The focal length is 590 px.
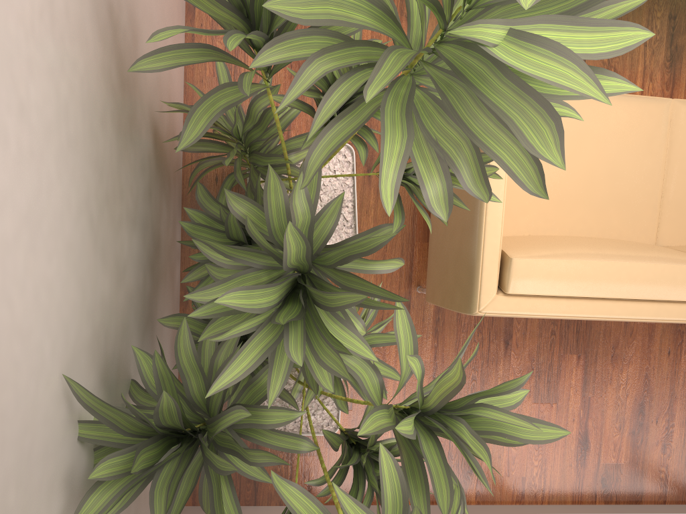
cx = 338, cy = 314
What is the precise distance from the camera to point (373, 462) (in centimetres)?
173

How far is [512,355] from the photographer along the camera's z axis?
111 inches

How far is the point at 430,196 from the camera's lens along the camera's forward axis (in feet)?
3.86

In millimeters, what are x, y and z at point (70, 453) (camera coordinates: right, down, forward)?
(-554, 288, 1223)

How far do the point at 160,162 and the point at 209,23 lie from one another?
83 centimetres

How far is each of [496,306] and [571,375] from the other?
1140 mm

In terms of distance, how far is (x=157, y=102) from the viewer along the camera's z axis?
1984 millimetres

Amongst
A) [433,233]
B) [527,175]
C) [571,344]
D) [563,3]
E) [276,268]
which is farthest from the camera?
[571,344]

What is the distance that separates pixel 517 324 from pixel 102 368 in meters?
1.97

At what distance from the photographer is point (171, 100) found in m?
2.25

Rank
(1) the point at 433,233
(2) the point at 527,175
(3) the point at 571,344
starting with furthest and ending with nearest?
(3) the point at 571,344 → (1) the point at 433,233 → (2) the point at 527,175

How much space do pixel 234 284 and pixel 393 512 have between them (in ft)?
2.20

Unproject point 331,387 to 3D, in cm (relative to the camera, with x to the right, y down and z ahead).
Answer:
(-2, 18, 143)

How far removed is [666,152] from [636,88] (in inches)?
66.7

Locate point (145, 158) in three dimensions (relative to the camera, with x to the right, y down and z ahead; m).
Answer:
(-0.60, -0.48, 1.83)

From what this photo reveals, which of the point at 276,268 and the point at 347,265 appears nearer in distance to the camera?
the point at 276,268

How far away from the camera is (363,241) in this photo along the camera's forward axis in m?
1.38

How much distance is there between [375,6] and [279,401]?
67.7 inches

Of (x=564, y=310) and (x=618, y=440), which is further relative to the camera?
(x=618, y=440)

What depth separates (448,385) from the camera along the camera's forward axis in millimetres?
1344

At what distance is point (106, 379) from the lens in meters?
1.48

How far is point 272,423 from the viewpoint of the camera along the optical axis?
4.96 ft

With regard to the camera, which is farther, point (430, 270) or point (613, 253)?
point (430, 270)
